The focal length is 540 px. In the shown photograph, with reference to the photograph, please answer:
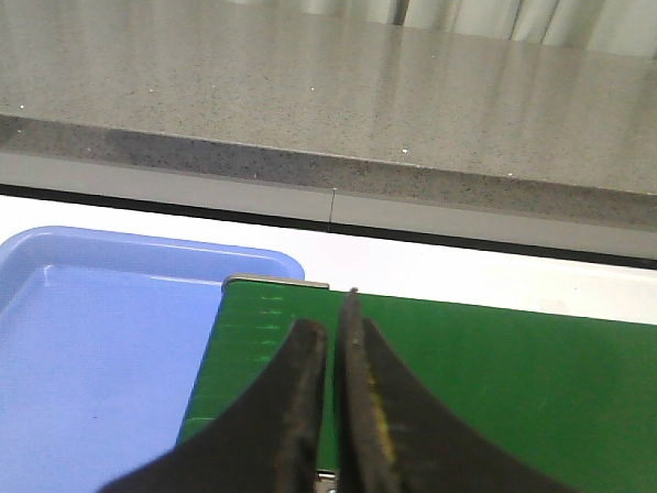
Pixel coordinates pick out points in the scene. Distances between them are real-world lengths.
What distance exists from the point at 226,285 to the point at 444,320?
6.43 inches

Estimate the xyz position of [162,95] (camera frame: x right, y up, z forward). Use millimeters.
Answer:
(-191, 174, 621)

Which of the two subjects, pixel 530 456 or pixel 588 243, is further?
pixel 588 243

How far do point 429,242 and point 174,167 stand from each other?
0.940ft

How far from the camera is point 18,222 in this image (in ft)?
1.821

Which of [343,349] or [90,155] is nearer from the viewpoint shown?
[343,349]

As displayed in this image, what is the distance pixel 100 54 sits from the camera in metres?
0.711

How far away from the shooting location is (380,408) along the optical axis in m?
0.078

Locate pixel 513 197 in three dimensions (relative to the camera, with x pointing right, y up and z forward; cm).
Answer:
(19.2, 5.1, 55.9)

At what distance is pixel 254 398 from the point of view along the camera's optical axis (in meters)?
0.083

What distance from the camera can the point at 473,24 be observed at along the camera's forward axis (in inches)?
40.87

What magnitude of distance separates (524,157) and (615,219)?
11.3 centimetres

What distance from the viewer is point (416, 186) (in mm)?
559

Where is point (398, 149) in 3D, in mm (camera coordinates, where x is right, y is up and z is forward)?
(75, 104, 572)

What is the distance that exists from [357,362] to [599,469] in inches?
11.06

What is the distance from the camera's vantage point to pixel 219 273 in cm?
50.2

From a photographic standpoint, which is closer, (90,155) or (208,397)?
(208,397)

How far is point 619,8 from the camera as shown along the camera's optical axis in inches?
40.74

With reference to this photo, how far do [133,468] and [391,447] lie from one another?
331mm

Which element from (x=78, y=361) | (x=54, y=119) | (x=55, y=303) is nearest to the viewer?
(x=78, y=361)

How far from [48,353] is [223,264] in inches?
6.09

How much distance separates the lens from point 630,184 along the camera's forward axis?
0.563 metres

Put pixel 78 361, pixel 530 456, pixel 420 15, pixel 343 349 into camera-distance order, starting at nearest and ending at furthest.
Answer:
pixel 343 349, pixel 530 456, pixel 78 361, pixel 420 15
